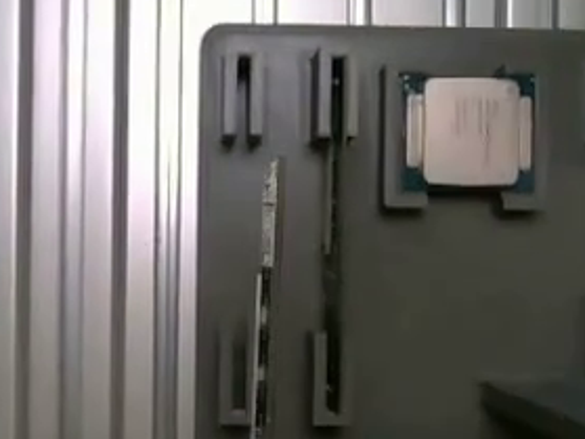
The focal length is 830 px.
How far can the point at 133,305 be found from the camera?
0.34 metres

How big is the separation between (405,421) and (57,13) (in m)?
0.22

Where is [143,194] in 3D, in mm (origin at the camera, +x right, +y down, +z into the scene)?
(-62, -10, 342)

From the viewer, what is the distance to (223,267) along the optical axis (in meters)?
0.34

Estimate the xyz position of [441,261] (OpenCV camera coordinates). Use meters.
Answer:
(0.060, 0.018, 0.346)

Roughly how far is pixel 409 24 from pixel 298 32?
0.156 ft

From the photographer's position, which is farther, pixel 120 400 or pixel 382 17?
pixel 382 17

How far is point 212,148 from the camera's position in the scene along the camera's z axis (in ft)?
1.11

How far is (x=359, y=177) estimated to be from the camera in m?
0.34

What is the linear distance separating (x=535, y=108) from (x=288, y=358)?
0.14m

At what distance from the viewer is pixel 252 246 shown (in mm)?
338

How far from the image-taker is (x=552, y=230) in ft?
1.16

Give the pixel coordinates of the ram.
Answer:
(263, 265)

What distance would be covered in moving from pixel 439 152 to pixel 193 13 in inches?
4.57

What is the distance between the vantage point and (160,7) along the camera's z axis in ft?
1.14

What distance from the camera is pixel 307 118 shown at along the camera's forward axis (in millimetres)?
344
